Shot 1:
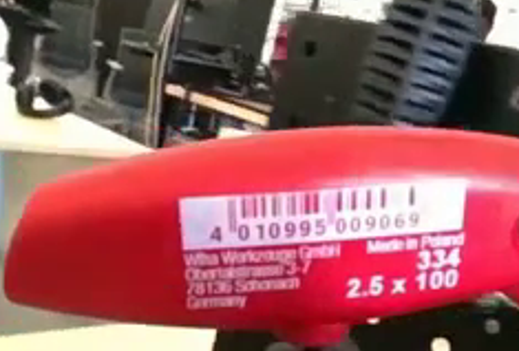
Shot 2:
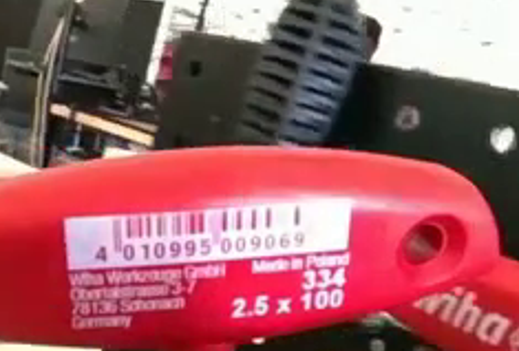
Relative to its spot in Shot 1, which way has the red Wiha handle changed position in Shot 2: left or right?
Left.
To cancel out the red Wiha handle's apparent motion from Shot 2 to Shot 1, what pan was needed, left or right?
Right.
